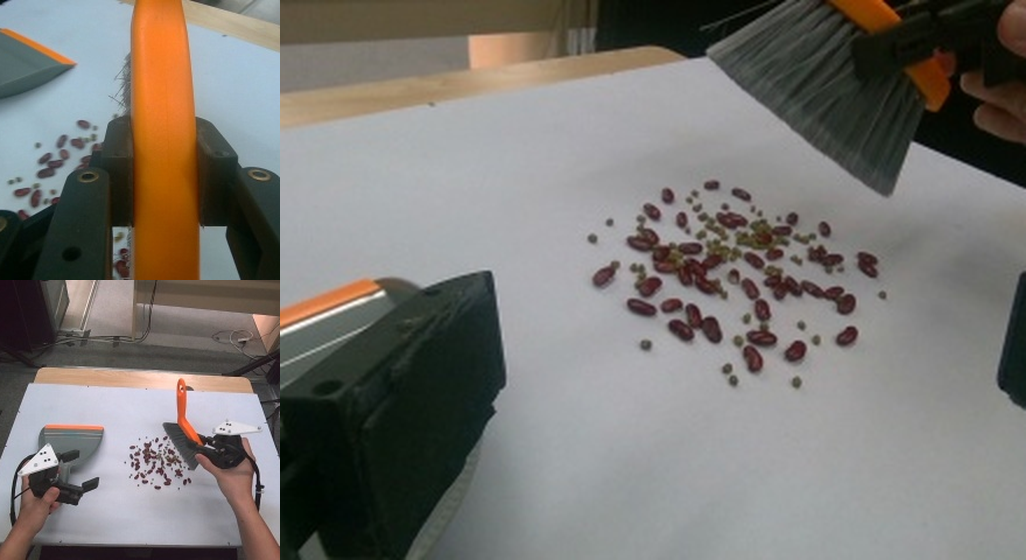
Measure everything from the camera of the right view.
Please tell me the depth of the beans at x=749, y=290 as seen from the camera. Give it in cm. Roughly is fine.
29 centimetres

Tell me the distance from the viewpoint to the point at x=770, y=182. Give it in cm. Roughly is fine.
41 centimetres

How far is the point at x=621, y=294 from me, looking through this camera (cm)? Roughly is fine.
28 centimetres

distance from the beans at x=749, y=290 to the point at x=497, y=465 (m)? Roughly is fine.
0.16 metres

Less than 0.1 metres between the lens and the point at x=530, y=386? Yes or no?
No

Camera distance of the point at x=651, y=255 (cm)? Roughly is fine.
30 centimetres

